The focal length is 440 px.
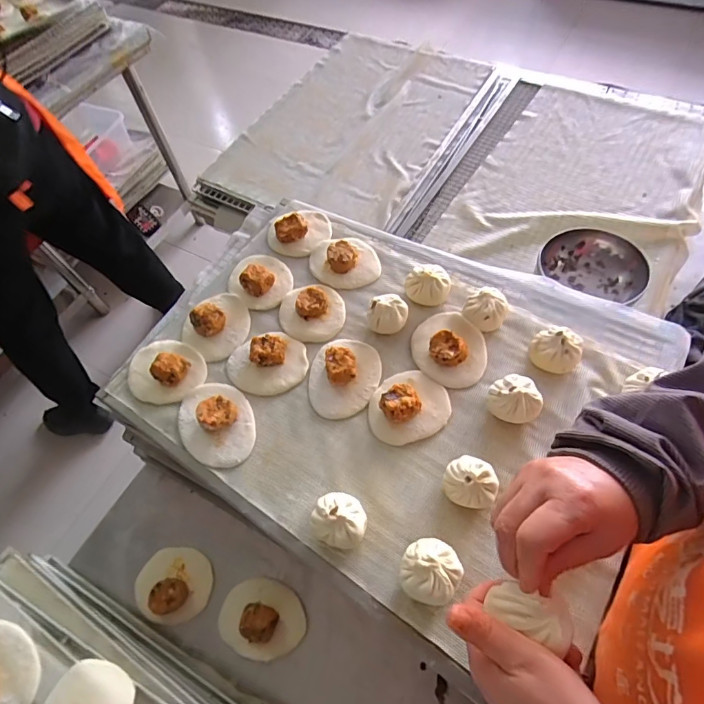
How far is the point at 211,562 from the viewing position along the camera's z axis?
1.918ft

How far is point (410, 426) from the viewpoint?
50.7cm

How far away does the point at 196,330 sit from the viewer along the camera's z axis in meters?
0.58

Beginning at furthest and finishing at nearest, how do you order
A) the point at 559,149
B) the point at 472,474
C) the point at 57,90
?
1. the point at 57,90
2. the point at 559,149
3. the point at 472,474

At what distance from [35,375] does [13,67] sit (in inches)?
32.17

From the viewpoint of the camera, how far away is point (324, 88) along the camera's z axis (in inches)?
38.59

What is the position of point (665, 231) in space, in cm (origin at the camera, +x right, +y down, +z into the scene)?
(49.4, -19.1, 69.6)

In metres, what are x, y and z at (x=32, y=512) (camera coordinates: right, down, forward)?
(-1.131, 0.570, 1.561)

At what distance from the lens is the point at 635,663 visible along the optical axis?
0.30m

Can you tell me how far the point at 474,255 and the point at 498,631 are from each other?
567mm

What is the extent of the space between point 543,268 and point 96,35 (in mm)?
1424

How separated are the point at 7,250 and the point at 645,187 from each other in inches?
49.28

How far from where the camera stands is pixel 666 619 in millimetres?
286

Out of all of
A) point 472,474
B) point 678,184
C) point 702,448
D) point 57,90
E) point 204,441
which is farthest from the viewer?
point 57,90

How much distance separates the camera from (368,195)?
813 mm

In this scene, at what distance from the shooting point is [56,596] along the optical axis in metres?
0.50

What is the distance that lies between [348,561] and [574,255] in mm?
547

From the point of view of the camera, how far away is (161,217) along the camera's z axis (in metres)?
1.80

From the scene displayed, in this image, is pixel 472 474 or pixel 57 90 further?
pixel 57 90

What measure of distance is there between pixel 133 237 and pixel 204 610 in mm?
1128

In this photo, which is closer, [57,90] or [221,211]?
[221,211]

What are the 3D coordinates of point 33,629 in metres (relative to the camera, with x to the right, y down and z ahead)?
(-0.336, 0.293, 0.464)

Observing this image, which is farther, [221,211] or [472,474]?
[221,211]
